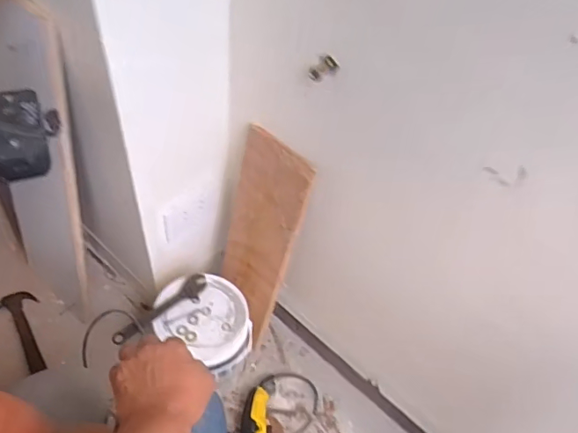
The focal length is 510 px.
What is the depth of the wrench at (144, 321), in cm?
92.0
